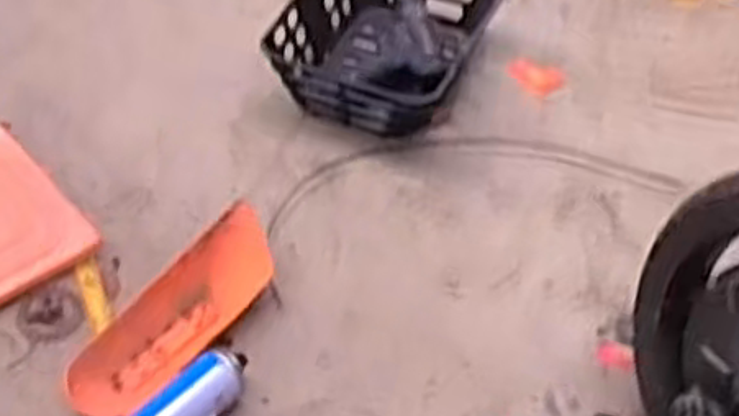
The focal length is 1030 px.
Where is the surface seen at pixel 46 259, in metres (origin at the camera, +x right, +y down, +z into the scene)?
(-0.426, 0.066, 1.318)

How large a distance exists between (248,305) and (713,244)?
1.697 feet

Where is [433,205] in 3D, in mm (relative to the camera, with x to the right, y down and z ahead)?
(83, -2, 1461)

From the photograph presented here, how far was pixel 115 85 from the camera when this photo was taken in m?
1.591

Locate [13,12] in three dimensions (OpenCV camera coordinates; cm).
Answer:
(-60.1, -33.5, 170.9)

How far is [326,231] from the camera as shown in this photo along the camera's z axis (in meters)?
1.413

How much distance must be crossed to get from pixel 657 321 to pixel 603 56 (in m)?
0.653

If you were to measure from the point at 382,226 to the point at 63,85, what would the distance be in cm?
56.2

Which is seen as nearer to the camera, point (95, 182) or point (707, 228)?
point (707, 228)

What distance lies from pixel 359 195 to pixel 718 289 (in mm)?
531

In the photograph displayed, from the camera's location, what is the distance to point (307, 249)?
4.559 ft

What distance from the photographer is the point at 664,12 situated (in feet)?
5.822

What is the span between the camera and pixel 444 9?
1719mm

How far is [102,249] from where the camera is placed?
1341mm

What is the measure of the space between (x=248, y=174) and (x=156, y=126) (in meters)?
0.176

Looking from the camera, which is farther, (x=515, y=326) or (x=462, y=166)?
(x=462, y=166)

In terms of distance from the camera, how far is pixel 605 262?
141.5cm

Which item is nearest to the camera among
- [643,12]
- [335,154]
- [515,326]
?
[515,326]

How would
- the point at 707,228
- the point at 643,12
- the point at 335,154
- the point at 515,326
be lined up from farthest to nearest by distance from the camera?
the point at 643,12, the point at 335,154, the point at 515,326, the point at 707,228

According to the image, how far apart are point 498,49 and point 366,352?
60.4 centimetres

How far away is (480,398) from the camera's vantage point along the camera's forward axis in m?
1.259

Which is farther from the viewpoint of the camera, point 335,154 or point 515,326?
point 335,154

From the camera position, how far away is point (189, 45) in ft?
5.519
